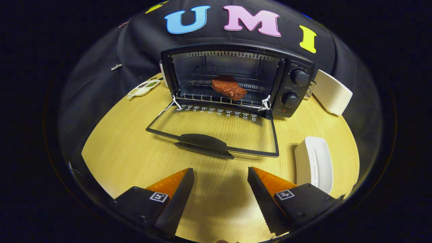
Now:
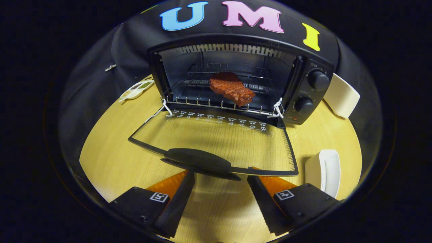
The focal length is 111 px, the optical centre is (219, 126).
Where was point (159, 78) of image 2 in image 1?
[170, 77]
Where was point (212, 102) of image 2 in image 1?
[213, 98]
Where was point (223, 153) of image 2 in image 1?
[222, 138]
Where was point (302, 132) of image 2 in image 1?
[292, 124]
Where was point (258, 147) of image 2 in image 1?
[251, 135]
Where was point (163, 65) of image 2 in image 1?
[174, 67]
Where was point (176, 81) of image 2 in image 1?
[184, 81]
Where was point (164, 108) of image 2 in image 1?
[173, 103]
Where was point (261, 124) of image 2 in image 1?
[252, 115]
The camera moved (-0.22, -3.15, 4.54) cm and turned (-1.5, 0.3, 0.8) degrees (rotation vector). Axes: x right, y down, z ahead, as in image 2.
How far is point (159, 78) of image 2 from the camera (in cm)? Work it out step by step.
Same point in image 1: (170, 77)
Lens distortion: too large to triangulate
Depth by eye ~ 18.7 cm
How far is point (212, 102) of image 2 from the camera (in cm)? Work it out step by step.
Same point in image 1: (213, 98)
Lens distortion: too large to triangulate
Depth by eye ~ 23.0 cm
